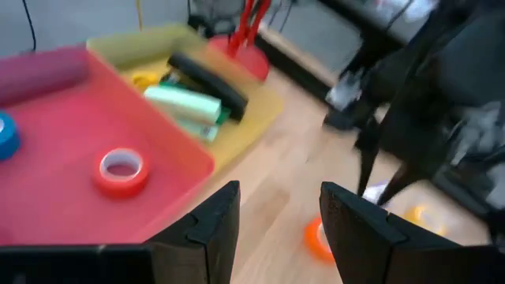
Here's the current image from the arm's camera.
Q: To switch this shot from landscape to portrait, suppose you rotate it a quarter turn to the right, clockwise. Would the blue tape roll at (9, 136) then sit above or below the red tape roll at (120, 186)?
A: Above.
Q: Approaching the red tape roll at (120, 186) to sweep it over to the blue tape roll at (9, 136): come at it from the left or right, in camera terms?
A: Right.
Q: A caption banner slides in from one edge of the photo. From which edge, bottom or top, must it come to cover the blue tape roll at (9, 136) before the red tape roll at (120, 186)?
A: Top.
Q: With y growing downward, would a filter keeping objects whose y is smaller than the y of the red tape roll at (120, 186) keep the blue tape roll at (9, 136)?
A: Yes.
